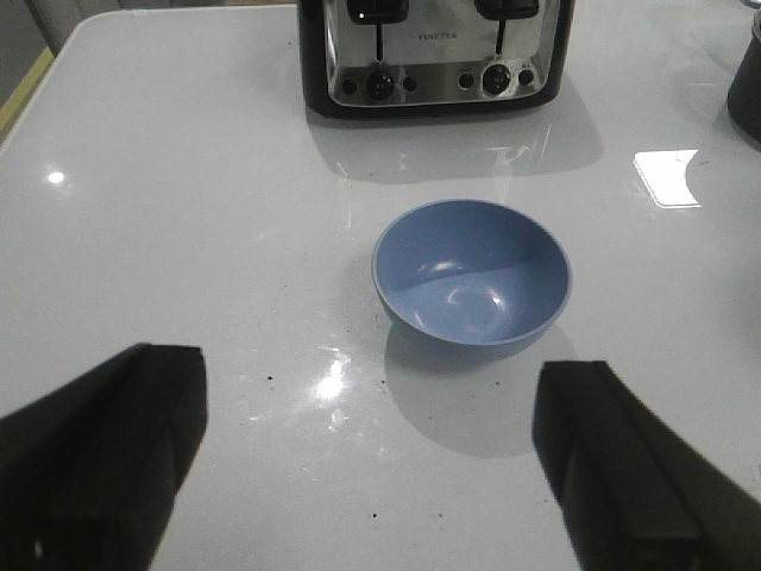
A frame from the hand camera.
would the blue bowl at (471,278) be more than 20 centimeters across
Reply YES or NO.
NO.

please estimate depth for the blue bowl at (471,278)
About 17.8 inches.

